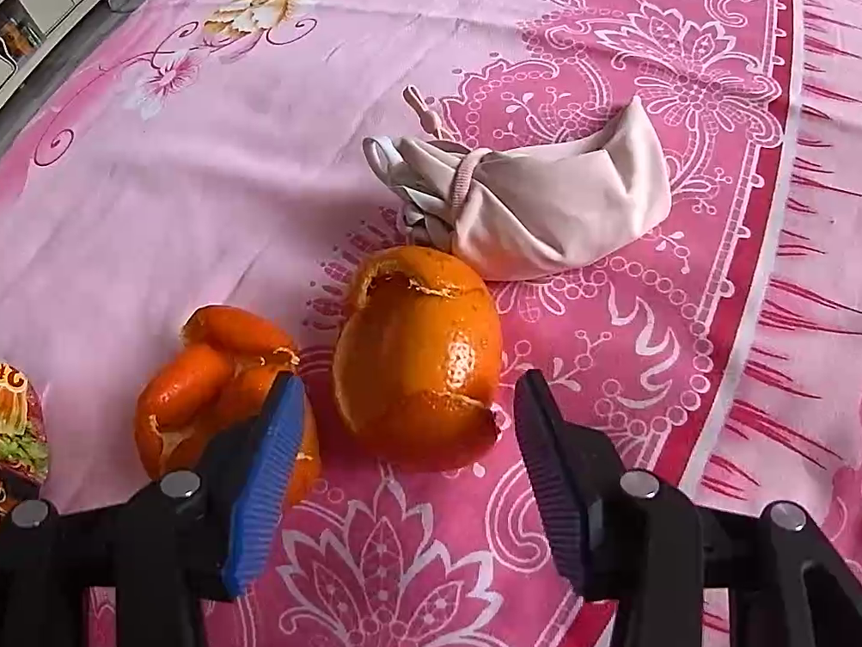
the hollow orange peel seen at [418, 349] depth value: 12.0 centimeters
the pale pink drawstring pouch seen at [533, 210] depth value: 14.6 centimeters
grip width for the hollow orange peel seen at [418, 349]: 4.2 centimeters
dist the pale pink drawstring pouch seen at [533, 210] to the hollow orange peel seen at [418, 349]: 5.4 centimeters
